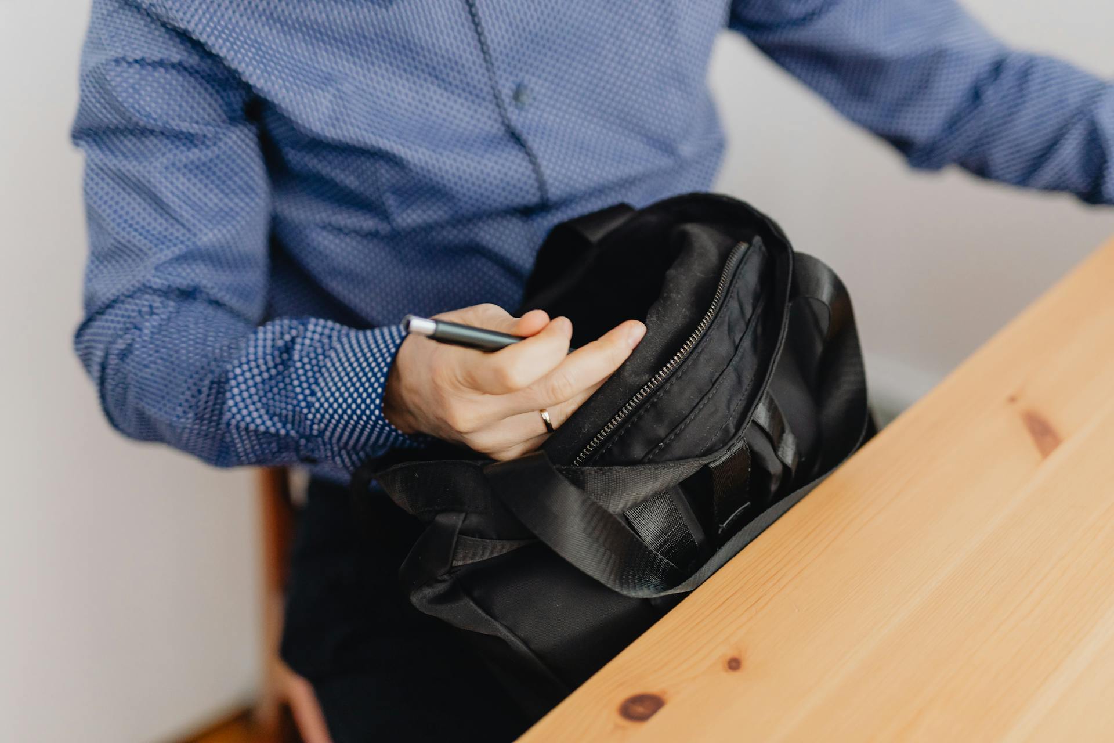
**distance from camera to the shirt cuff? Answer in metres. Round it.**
About 0.76 m.

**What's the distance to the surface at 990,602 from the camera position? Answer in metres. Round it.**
About 0.62 m.

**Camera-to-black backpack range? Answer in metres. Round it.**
About 0.67 m.

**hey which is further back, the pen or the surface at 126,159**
The surface at 126,159.

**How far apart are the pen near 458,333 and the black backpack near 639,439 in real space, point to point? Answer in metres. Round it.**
About 0.13 m.

